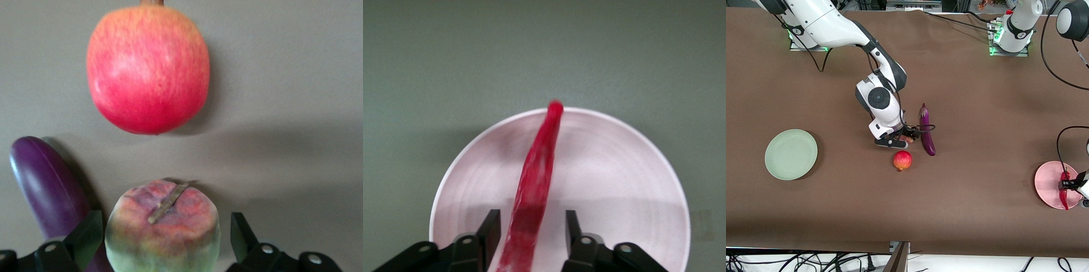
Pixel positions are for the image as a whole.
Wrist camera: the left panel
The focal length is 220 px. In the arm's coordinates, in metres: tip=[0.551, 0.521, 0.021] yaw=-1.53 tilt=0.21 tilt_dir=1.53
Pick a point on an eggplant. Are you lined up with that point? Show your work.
Eggplant: pixel (47, 187)
Where the gripper would land: (168, 216)
Gap right in the picture ≈ -0.097 m
Gap up in the picture ≈ 0.019 m
Picture right, in the arm's axes = (cos(yaw), sin(yaw)) = (cos(-1.53), sin(-1.53)) = (0.041, -0.999)
Picture up, in the arm's axes = (-sin(yaw), cos(yaw)) = (0.999, 0.041)
Move = gap right × picture right + gap up × picture up = -0.097 × (0.041, -0.999) + 0.019 × (0.999, 0.041) = (0.015, 0.098) m
Target = tip + move = (0.551, 0.521) + (0.015, 0.098) = (0.566, 0.619) m
Distance to move = √(0.015² + 0.098²) = 0.099 m
Lined up (within 0.02 m)? 0.099 ≥ 0.02, so no
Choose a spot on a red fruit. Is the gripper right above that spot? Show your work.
Red fruit: pixel (148, 68)
Where the gripper would land: (168, 216)
Gap right in the picture ≈ 0.005 m (measured parallel to the ground, though from here the point appears left of the landing spot)
Gap up in the picture ≈ 0.098 m
Picture right, in the arm's axes = (cos(yaw), sin(yaw)) = (cos(-1.53), sin(-1.53)) = (0.041, -0.999)
Picture up, in the arm's axes = (-sin(yaw), cos(yaw)) = (0.999, 0.041)
Move = gap right × picture right + gap up × picture up = 0.005 × (0.041, -0.999) + 0.098 × (0.999, 0.041) = (0.098, -0.001) m
Target = tip + move = (0.551, 0.521) + (0.098, -0.001) = (0.649, 0.520) m
Distance to move = √(0.098² + (-0.001)²) = 0.098 m
Lined up (within 0.02 m)? 0.098 ≥ 0.02, so no
